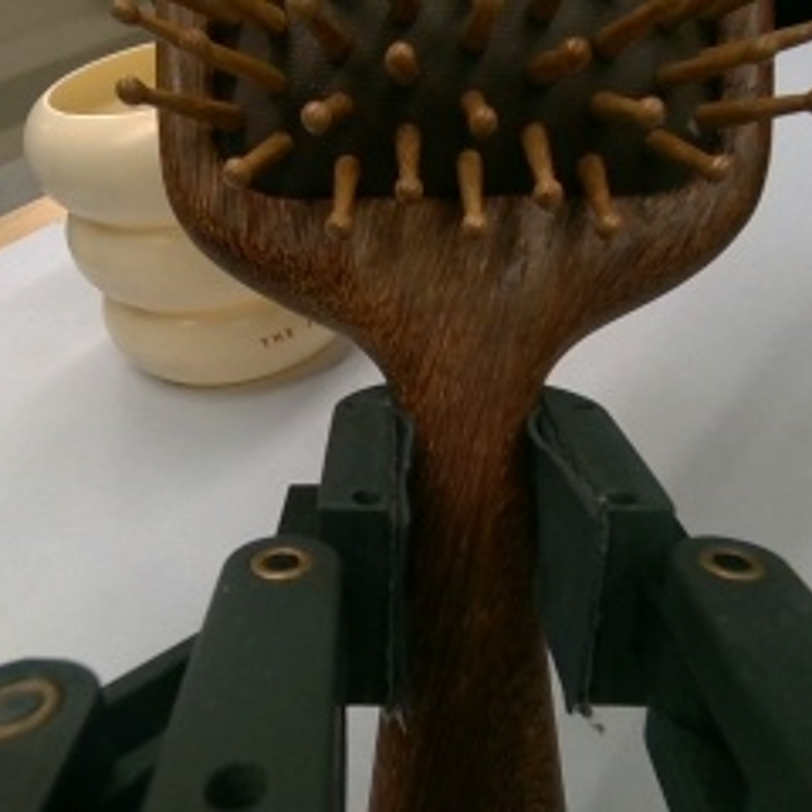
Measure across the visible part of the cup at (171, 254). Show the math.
True span ~ 11.6 cm
Edges: (61, 78), (250, 379)
Span in the image = sqrt((250 - 61)**2 + (379 - 78)**2) = 355 px
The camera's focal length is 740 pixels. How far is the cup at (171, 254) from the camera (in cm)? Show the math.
Distance from the camera = focal length * true span / span in the image = 740 * 11.6 / 355 = 24.2 cm
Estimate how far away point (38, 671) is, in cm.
6.1
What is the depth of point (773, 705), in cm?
5.3
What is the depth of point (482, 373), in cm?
9.0
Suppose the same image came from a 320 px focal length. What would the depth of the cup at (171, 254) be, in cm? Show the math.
Distance from the camera = focal length * true span / span in the image = 320 * 11.6 / 355 = 10.5 cm
